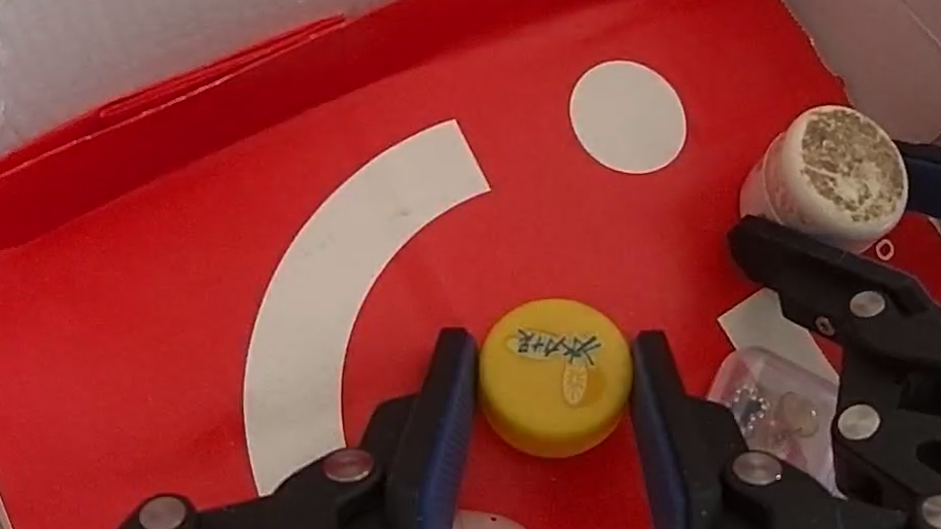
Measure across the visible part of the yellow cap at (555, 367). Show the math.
Real span ≈ 3.1 cm
Opposite edges: (555, 298), (555, 457)
Span in the image = 457 − 298 = 159 px
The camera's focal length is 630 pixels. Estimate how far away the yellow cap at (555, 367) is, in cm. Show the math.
Distance from the camera = focal length × real span / span in the image = 630 × 3.1 / 159 = 12.3 cm
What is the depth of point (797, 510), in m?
0.067
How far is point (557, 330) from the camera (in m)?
0.121
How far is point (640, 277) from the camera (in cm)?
14.7
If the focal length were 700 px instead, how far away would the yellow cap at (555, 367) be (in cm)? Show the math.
Distance from the camera = focal length × real span / span in the image = 700 × 3.1 / 159 = 13.6 cm
